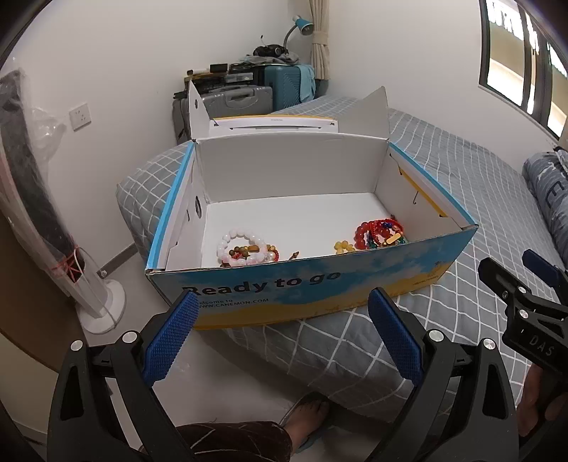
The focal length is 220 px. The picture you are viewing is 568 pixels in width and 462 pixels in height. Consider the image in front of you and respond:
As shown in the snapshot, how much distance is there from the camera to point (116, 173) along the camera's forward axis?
0.728 meters

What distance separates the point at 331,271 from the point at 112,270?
117.3cm

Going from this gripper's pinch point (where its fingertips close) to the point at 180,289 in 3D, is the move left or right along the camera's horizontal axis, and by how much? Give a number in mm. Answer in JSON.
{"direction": "left", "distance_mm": 77}

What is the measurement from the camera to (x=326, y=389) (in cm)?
28.4

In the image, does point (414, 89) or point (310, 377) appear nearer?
point (310, 377)

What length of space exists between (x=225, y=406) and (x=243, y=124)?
0.854 meters

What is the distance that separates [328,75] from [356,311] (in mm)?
1390

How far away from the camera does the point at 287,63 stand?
3.136 feet

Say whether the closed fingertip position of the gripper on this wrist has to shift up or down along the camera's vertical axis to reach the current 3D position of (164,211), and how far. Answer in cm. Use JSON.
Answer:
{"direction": "up", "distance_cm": 5.4}

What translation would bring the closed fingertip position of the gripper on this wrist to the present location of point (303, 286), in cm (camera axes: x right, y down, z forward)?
(1.7, 0.8, 4.3)

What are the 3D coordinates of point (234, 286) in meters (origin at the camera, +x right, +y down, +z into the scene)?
(-0.036, 0.039, 0.156)

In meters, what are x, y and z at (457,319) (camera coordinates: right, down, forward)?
(0.236, 0.116, 0.207)

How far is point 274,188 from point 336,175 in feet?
0.373

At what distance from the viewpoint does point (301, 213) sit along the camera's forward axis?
0.357 m

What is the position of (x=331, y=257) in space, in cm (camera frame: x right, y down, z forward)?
(3.4, 1.7, 15.0)

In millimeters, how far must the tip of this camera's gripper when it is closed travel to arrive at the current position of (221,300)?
67

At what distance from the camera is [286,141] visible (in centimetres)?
31.5

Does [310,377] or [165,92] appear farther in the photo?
[165,92]

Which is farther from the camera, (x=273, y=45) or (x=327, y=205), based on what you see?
(x=273, y=45)

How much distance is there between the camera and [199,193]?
31.9cm

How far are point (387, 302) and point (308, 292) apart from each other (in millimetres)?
99

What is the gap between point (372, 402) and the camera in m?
0.215

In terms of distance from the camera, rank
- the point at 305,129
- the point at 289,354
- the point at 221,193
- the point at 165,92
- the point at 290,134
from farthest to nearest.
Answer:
1. the point at 165,92
2. the point at 305,129
3. the point at 221,193
4. the point at 290,134
5. the point at 289,354

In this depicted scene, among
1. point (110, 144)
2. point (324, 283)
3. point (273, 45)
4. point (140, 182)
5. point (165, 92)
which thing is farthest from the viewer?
point (273, 45)

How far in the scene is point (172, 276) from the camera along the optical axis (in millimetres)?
135

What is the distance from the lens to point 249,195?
372 millimetres

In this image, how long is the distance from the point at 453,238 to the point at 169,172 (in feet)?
1.762
